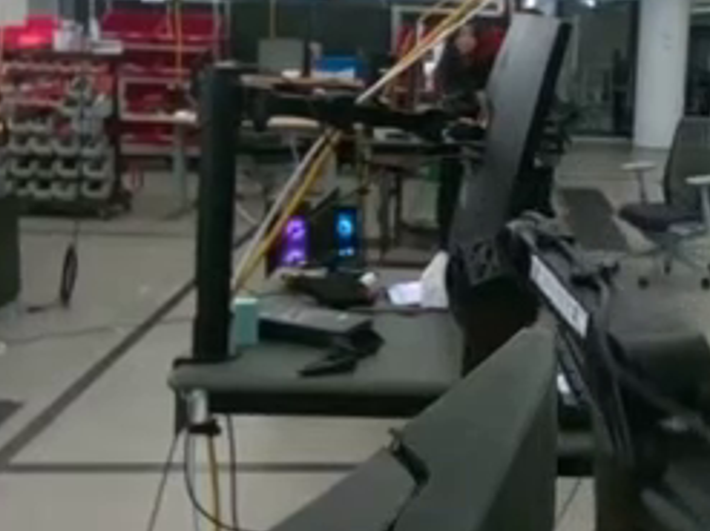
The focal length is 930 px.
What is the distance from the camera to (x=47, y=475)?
9.077 feet

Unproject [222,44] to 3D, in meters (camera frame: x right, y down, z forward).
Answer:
(-0.723, -1.268, 5.533)

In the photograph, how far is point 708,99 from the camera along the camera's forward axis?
5.044 meters

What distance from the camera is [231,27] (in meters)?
5.501

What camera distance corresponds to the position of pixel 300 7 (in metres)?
5.409

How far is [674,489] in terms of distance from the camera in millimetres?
520

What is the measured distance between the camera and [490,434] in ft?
0.253

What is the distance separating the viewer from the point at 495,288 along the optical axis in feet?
2.641

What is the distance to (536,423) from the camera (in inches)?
3.18

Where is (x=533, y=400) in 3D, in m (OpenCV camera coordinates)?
(0.016, 0.012, 0.085)

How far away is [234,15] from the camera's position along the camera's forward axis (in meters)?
5.488

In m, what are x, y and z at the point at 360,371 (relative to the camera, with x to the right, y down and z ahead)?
(0.014, 0.140, 1.277)
